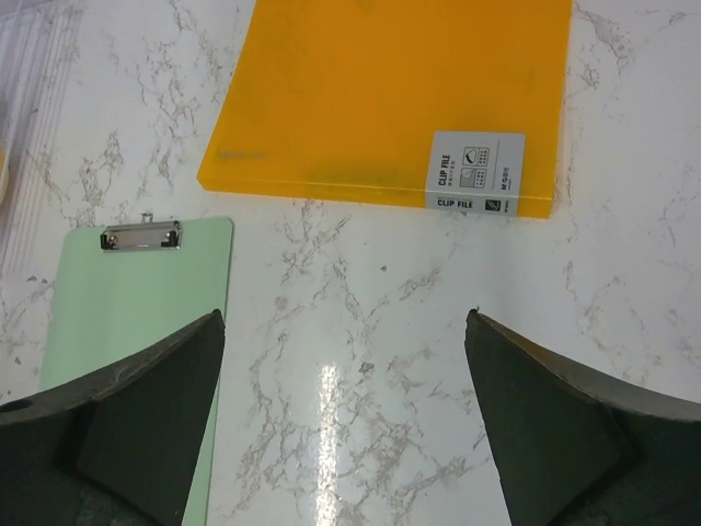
Which one is deeper in the image, pixel (347, 476) or pixel (303, 159)? Tell me briefly.

Pixel (303, 159) is the more distant one.

Which one is deeper in the image, pixel (116, 419) or pixel (440, 349)? Tell me briefly.

Pixel (440, 349) is the more distant one.

Distance of pixel (352, 254) from camera < 70 cm?

yes

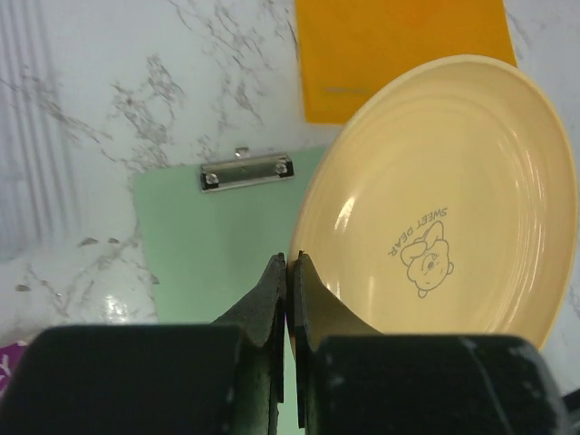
Which one is deeper in the image, pixel (239, 217) or pixel (440, 159)? Tell me briefly.

Pixel (239, 217) is the more distant one.

Which one is deeper in the image, pixel (60, 124) or pixel (558, 262)? Tell me briefly.

Pixel (60, 124) is the more distant one.

Distance of pixel (429, 90) from camera < 10 cm?

no

